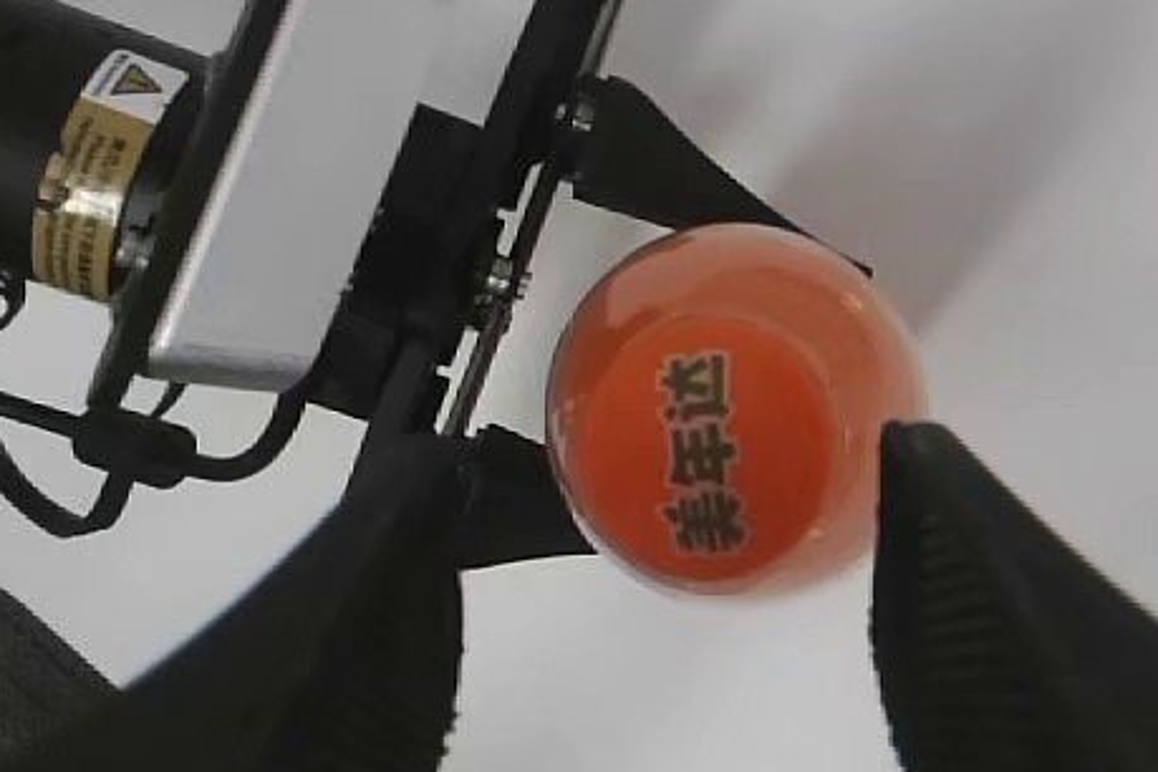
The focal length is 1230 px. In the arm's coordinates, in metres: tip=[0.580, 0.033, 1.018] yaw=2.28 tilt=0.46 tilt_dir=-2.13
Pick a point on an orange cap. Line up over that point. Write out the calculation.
Orange cap: pixel (735, 369)
Going straight down, the gripper lands at: (686, 500)
Gap right in the image ≈ 0.005 m
Gap up in the image ≈ 0.014 m
Image right, in the arm's axes = (cos(yaw), sin(yaw)) = (cos(2.28), sin(2.28)) = (-0.651, 0.759)
Image up, in the arm's axes = (-sin(yaw), cos(yaw)) = (-0.759, -0.651)
Move = gap right * image right + gap up * image up = 0.005 * (-0.651, 0.759) + 0.014 * (-0.759, -0.651) = (-0.014, -0.005) m
Goal = tip + move = (0.580, 0.033) + (-0.014, -0.005) = (0.566, 0.028) m
Distance to move = sqrt((-0.014)^2 + (-0.005)^2) = 0.015 m
Lined up to begin with (within 0.02 m)? 0.015 < 0.02, so yes
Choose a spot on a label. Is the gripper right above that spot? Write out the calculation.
Label: pixel (112, 122)
Going straight down, the gripper lands at: (686, 500)
Gap right in the image ≈ -0.118 m
Gap up in the image ≈ 0.054 m
Image right, in the arm's axes = (cos(yaw), sin(yaw)) = (cos(2.28), sin(2.28)) = (-0.651, 0.759)
Image up, in the arm's axes = (-sin(yaw), cos(yaw)) = (-0.759, -0.651)
Move = gap right * image right + gap up * image up = -0.118 * (-0.651, 0.759) + 0.054 * (-0.759, -0.651) = (0.036, -0.125) m
Goal = tip + move = (0.580, 0.033) + (0.036, -0.125) = (0.616, -0.092) m
Distance to move = sqrt(0.036^2 + (-0.125)^2) = 0.130 m
Lined up (within 0.02 m)? 0.130 >= 0.02, so no
